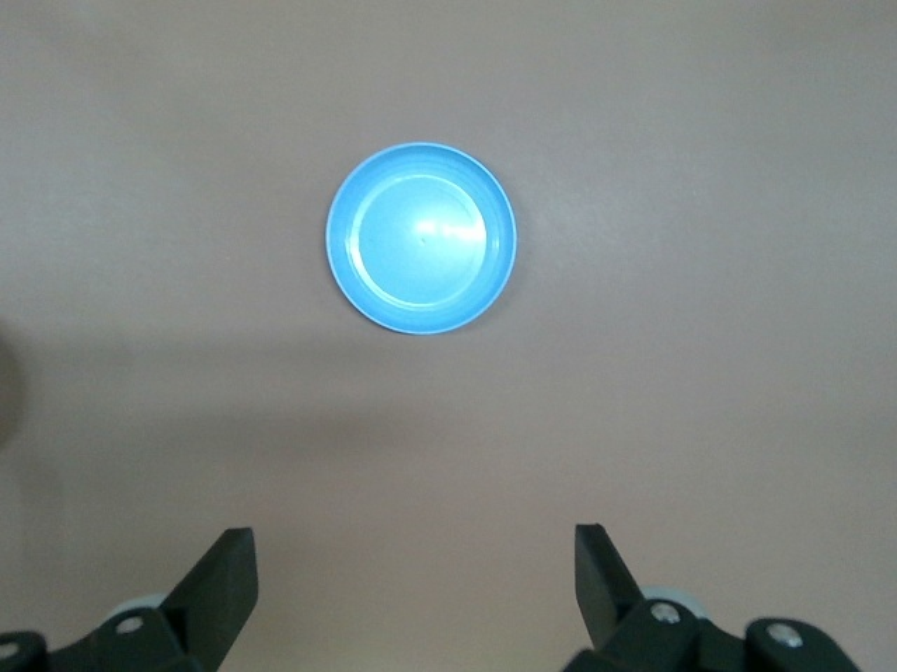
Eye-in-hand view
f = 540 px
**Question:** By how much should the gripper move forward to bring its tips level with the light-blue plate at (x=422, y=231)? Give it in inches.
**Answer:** approximately 16.9 in

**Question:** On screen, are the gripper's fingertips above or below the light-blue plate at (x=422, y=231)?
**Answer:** below

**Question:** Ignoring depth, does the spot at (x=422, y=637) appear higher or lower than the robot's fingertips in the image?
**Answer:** lower

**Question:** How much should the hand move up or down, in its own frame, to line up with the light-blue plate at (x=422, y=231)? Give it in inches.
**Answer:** up by 4.9 in

